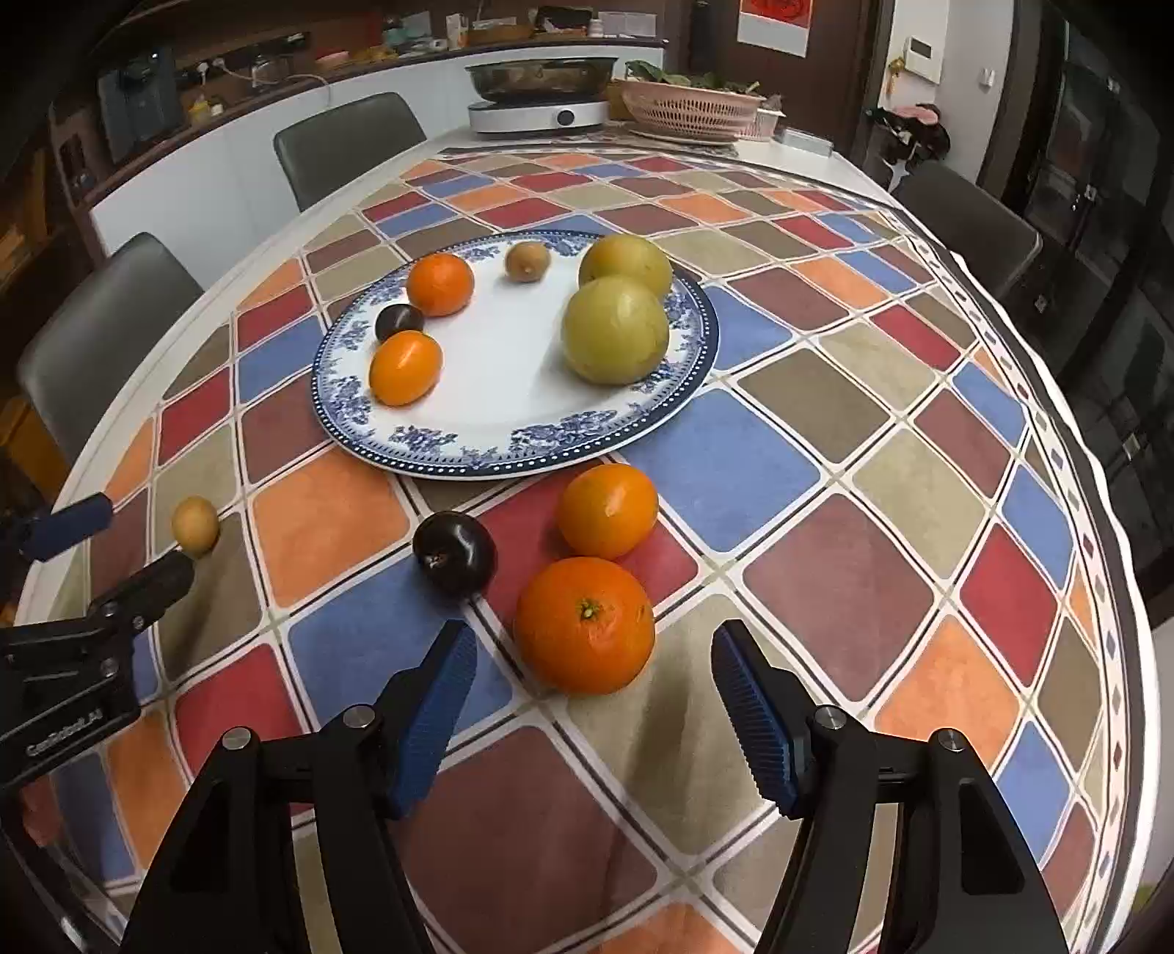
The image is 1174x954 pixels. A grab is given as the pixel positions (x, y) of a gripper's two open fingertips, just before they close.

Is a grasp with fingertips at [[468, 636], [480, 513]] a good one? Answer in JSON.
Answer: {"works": true}

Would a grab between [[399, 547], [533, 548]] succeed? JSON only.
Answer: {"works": true}

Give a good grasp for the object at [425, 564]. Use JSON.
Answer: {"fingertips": [[405, 604], [522, 534]]}

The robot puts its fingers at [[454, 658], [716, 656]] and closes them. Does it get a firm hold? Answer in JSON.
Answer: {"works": true}

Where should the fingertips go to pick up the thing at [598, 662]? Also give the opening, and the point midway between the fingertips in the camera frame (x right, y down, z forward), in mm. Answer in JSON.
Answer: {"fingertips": [[489, 641], [679, 635]], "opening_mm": 60, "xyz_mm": [-3, 42, 136]}

